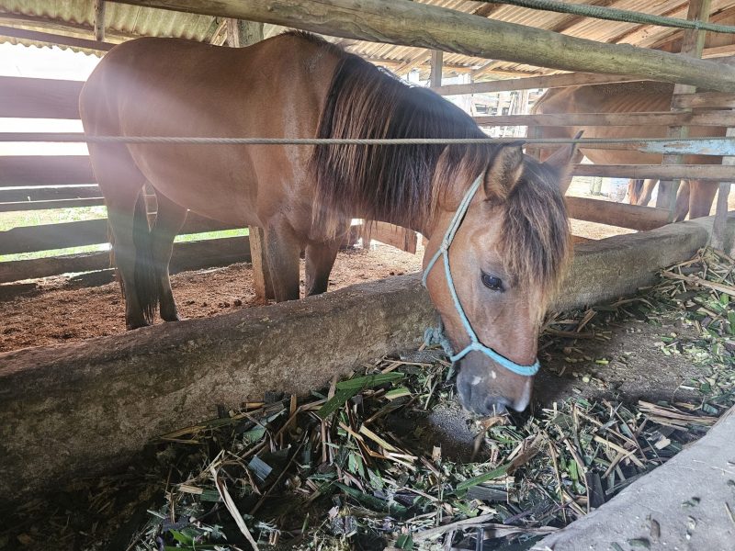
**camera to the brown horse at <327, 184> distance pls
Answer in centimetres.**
145cm

